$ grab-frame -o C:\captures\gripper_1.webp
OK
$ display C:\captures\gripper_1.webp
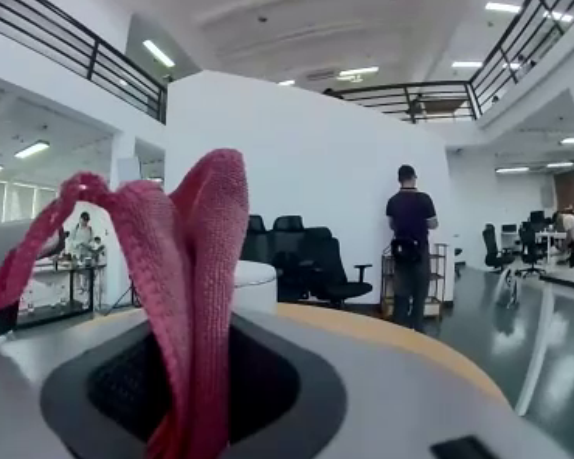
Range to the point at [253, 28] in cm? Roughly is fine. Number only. 514
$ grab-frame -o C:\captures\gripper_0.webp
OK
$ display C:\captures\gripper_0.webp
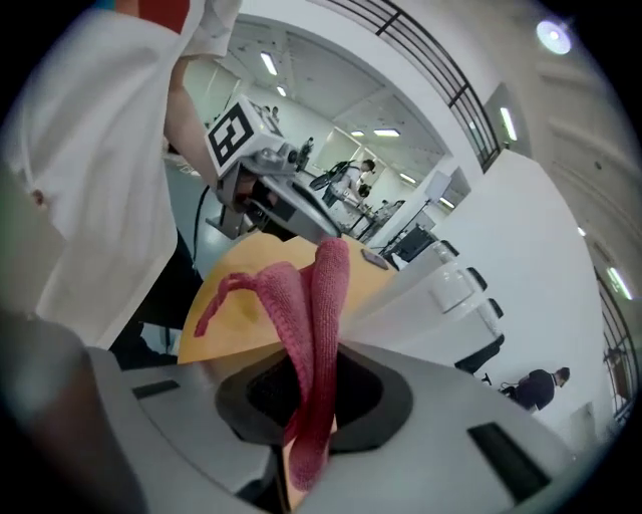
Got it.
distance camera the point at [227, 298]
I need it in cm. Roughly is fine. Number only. 27
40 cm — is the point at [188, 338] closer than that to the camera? Yep.
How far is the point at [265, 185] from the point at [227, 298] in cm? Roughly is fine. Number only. 23
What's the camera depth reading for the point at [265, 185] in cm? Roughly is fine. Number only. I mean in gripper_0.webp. 14
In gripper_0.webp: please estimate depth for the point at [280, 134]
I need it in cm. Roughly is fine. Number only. 15
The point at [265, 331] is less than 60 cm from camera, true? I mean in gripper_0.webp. Yep.
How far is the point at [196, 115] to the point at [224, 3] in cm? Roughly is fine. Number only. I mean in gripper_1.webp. 385
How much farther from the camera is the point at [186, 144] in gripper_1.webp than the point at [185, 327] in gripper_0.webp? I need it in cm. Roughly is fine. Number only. 320
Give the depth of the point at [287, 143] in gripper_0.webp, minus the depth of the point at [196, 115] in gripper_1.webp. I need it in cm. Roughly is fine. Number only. -321
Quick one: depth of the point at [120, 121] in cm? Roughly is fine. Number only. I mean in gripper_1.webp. 254
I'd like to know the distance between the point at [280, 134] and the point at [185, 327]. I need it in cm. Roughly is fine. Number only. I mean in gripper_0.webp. 32
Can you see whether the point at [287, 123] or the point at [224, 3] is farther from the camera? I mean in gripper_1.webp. point at [224, 3]
